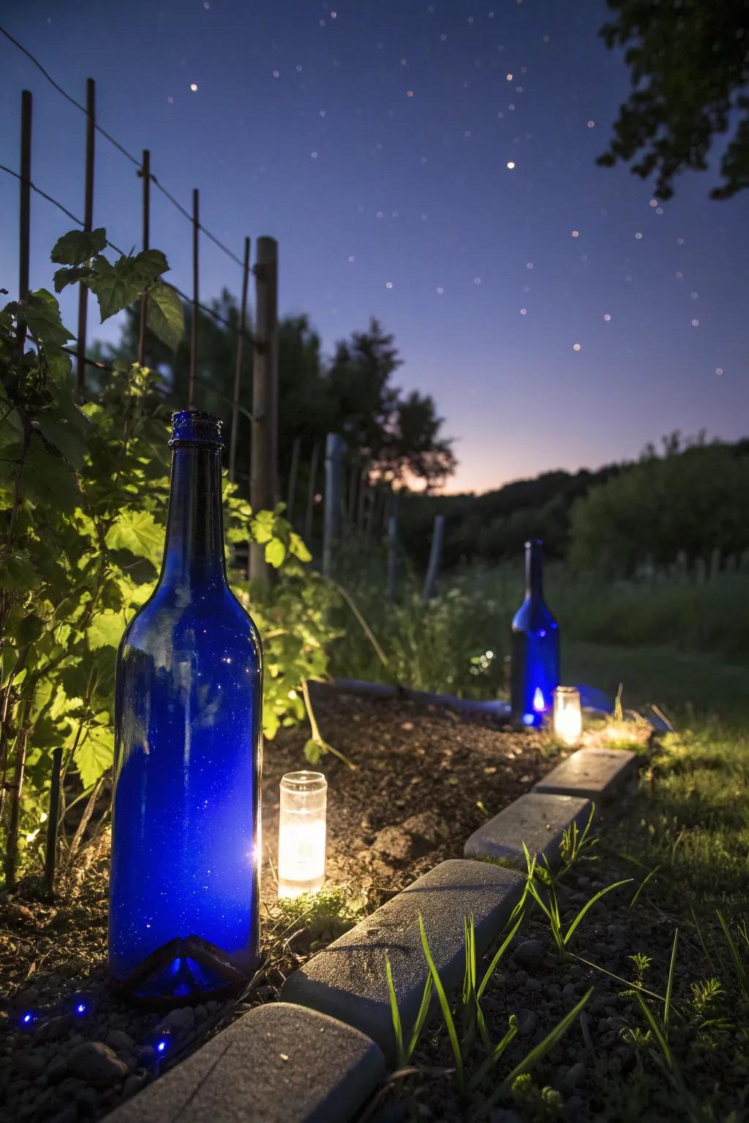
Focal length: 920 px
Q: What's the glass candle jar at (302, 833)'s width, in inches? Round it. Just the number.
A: 1
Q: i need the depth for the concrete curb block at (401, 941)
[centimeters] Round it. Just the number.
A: 50
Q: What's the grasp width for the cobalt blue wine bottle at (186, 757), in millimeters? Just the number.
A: 70
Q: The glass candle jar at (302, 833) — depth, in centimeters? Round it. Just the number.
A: 58
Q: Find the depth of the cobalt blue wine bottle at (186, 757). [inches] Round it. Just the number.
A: 18
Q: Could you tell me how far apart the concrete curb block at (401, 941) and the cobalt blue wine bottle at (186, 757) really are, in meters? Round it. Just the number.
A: 0.16
